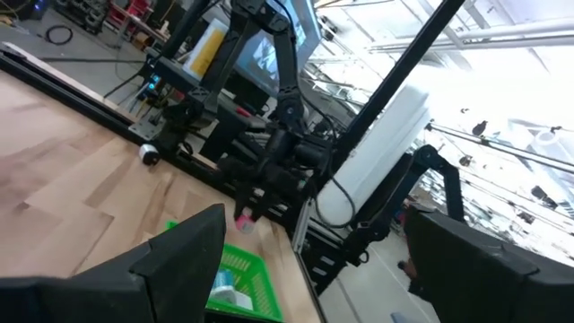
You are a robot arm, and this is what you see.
Prompt: what's the in-plane offset to the green basket at (242, 263) from the tool tip's line
Response: The lateral and vertical move bringing the gripper in line with the green basket at (242, 263) is 7.8 cm left and 21.8 cm down.

